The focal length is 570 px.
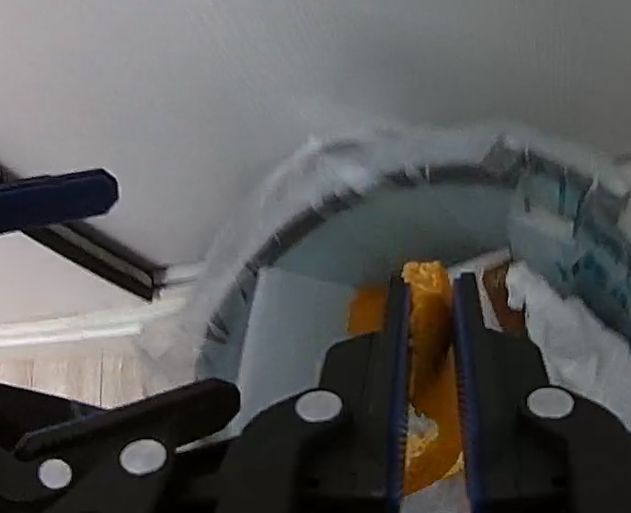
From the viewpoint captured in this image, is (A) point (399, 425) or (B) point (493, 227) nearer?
(A) point (399, 425)

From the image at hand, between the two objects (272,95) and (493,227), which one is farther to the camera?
(272,95)

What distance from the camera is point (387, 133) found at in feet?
1.15

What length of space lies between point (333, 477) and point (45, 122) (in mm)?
373

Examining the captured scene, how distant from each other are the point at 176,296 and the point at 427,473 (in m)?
0.49

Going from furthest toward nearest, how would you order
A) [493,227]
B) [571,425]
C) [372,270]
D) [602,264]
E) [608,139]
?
[608,139]
[372,270]
[493,227]
[602,264]
[571,425]

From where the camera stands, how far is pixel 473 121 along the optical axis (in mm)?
375

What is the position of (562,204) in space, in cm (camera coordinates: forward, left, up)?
(26.3, -12.3, 2.4)

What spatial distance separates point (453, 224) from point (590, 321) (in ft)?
0.31

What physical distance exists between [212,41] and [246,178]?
6.13 inches

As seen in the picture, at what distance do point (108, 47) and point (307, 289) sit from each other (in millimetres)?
183

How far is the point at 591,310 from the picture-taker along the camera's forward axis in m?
0.28

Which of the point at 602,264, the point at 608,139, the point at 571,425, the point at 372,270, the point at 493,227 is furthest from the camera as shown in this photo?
the point at 608,139

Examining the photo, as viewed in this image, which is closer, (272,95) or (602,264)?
(602,264)

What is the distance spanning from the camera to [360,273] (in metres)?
0.35

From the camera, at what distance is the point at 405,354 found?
0.326ft

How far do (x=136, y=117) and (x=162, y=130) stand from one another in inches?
0.87

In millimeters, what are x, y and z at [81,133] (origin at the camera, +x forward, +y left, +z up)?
(381, 173, 81)

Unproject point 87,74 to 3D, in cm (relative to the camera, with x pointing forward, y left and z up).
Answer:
(32.2, 14.7, 10.5)

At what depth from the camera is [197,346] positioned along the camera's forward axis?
31.9 centimetres

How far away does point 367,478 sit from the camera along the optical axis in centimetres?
7.4

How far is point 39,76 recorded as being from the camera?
32.2 cm

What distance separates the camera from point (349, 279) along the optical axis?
1.140 feet
